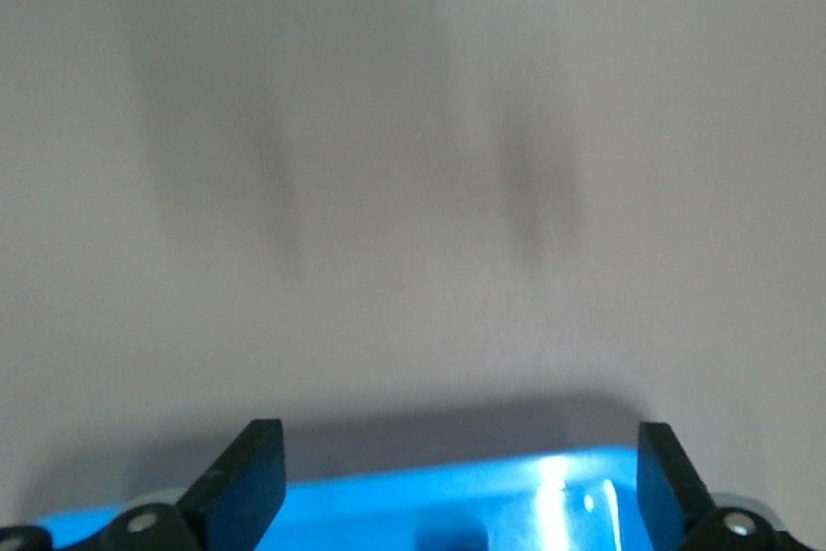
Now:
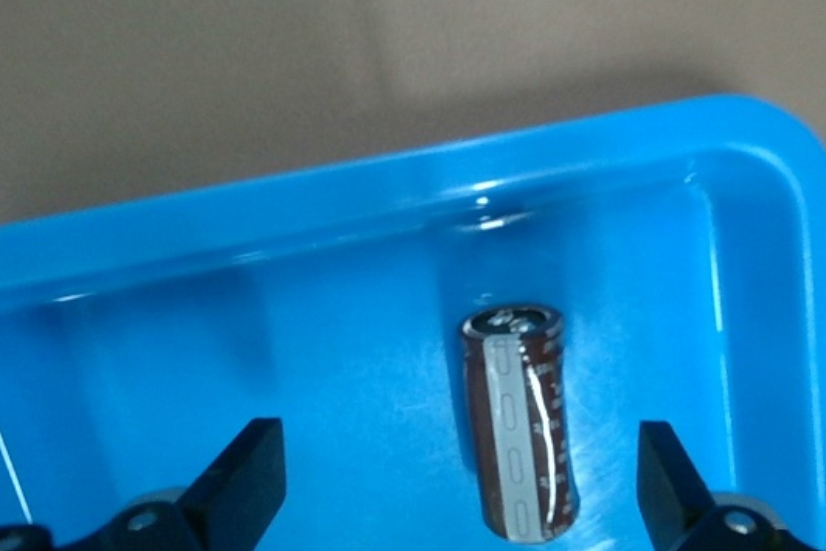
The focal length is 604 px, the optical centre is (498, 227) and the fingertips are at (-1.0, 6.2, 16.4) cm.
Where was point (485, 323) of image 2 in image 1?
out of view
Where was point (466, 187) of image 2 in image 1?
[427, 497]
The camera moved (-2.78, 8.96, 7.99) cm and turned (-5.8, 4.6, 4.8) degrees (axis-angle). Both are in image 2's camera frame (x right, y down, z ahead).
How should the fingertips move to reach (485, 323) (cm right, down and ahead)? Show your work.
Match in image 1: out of view, so can't triangulate
Depth: about 16.7 cm
Right of the camera = (x - centre x) * depth / focal length = (485 - 498) * 16.7 / 604 = -0.4 cm
Down from the camera = (y - centre y) * depth / focal length = (323 - 227) * 16.7 / 604 = 2.7 cm
From the fingertips = (right, down, depth) - fingertips = (-0.4, 2.7, 16.7) - (-1.0, 6.2, 16.4) = (0.6, -3.5, 0.3) cm
Between the fingers? no
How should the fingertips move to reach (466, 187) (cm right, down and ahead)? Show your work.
Match in image 1: (427, 497)
Lens distortion: small
Corrected for the turn = (427, 497) rotated by (5.8, -4.6, -4.8) degrees = (401, 436)
Disparity in y = 436 - 187 = 249 px
Pixels from centre = 436 - 227 = 209 px
Depth = (focal length * move down - pixels from centre * move ahead) / disparity = (604 * 8.96 - 209 * 7.99) / 249 = (5411.84 - 1669.91) / 249 = 3741.93 / 249 = 15.0 cm
Right of the camera = (x - centre x) * depth / focal length = (466 - 498) * 15.0 / 604 = -0.8 cm
Down from the camera = (y - centre y) * depth / focal length = (187 - 227) * 15.0 / 604 = -1.0 cm
From the fingertips = (right, down, depth) - fingertips = (-0.8, -1.0, 15.0) - (-1.0, 6.2, 16.4) = (0.2, -7.2, -1.4) cm
Between the fingers? no
